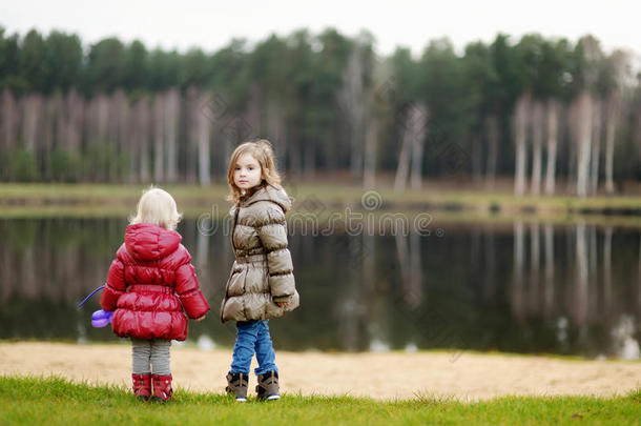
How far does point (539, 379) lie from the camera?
8.08 m

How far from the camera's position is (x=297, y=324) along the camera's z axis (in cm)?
1253

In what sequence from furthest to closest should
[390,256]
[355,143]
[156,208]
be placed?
[355,143]
[390,256]
[156,208]

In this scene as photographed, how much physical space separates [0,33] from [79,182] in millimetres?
15364

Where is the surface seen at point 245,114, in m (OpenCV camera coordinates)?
(-6.09, -8.00, 50.69)

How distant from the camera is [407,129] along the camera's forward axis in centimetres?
4906

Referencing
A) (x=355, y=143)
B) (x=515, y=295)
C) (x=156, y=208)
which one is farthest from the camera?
(x=355, y=143)

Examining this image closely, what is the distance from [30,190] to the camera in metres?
39.6

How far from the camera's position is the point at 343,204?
132ft

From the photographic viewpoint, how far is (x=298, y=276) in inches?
702

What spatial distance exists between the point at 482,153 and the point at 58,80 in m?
38.3

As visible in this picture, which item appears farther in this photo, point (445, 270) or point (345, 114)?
point (345, 114)

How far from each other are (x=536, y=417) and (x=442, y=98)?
48.2 m

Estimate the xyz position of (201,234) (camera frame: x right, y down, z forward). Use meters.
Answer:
(-5.54, 0.98, 29.06)

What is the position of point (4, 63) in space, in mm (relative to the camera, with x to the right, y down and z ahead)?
(-26462, -12504, 52438)

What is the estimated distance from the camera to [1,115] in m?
46.6

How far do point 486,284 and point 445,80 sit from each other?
35714 millimetres

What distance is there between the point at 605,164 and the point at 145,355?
48623 mm

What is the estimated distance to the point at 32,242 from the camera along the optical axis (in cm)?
2197

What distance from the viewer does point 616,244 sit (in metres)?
24.7

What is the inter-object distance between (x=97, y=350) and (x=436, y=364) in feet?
16.7

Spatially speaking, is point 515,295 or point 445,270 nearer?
point 515,295
